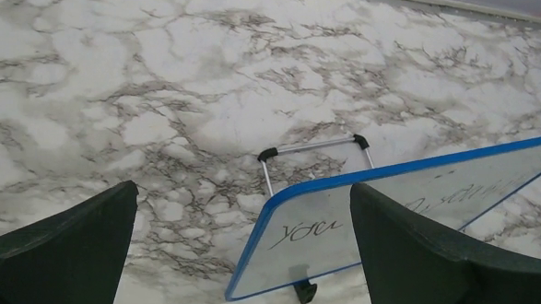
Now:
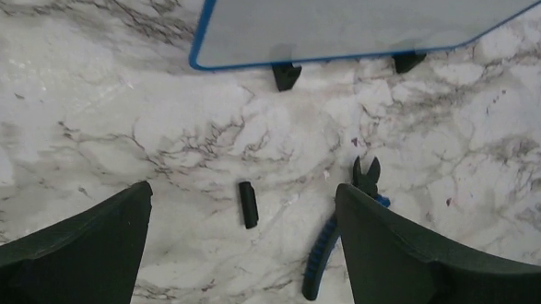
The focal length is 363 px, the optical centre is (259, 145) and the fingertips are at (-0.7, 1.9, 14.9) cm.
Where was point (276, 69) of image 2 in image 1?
[297, 287]
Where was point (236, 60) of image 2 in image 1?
[263, 286]
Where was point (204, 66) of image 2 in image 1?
[237, 297]
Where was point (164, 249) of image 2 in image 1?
out of view
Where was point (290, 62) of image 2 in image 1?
[307, 279]
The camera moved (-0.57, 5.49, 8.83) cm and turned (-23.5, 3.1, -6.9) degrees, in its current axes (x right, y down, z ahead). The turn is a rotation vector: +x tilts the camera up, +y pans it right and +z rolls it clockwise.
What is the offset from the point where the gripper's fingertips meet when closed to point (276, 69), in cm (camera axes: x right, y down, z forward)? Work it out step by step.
In image 1: (297, 287)
Lens distortion: small
With the camera's turn undone = (297, 287) rotated by (23.5, -3.1, 6.9) degrees = (268, 134)
Disparity in y = 134 - 69 = 65 px
Pixels from centre = 134 - 145 = -11 px
Depth = (focal length * move down - pixels from centre * move ahead) / disparity = (363 * 5.49 - (-11) * 8.83) / 65 = (1992.87 - (-97.13)) / 65 = 2090 / 65 = 32.2 cm
Right of the camera = (x - centre x) * depth / focal length = (276 - 259) * 32.2 / 363 = 1.5 cm
Down from the camera = (y - centre y) * depth / focal length = (69 - 145) * 32.2 / 363 = -6.7 cm
Offset = (right, down, depth) - fingertips = (1.5, -6.7, 32.2) - (-0.7, 1.9, 14.9) = (2.2, -8.6, 17.3) cm
Is that point where the fingertips would close? no
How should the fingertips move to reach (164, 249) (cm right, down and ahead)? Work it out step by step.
In image 1: out of view, so can't triangulate
Depth by eye ≈ 30.8 cm
Right of the camera = (x - centre x) * depth / focal length = (164 - 259) * 30.8 / 363 = -8.1 cm
Down from the camera = (y - centre y) * depth / focal length = (249 - 145) * 30.8 / 363 = 8.8 cm
Offset = (right, down, depth) - fingertips = (-8.1, 8.8, 30.8) - (-0.7, 1.9, 14.9) = (-7.4, 6.9, 15.9) cm
Is that point where the fingertips would close? no
